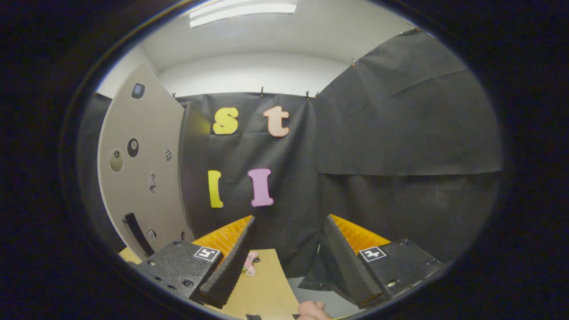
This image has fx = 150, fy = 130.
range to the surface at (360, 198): 658 mm
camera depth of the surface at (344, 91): 717 mm
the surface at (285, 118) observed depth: 1131 mm
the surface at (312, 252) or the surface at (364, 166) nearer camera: the surface at (364, 166)
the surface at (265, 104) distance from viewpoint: 1104 mm
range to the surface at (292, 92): 1193 mm
